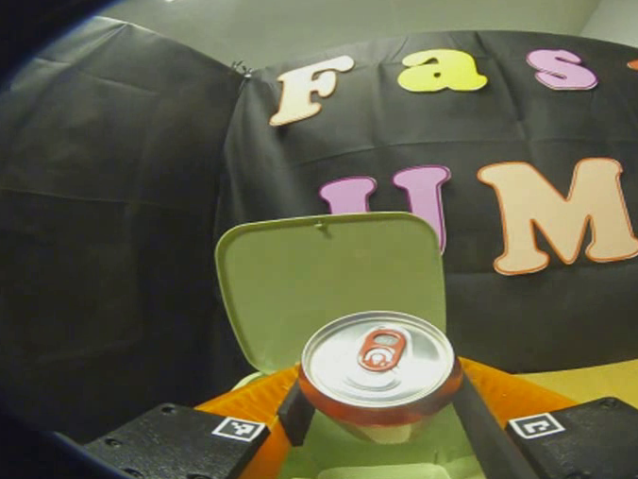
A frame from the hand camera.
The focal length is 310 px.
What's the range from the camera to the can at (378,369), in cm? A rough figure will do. 11
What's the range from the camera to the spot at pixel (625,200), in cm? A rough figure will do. 37
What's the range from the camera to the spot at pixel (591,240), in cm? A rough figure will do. 42
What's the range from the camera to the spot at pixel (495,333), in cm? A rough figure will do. 54
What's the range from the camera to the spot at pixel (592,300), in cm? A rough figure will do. 42
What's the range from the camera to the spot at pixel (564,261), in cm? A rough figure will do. 45
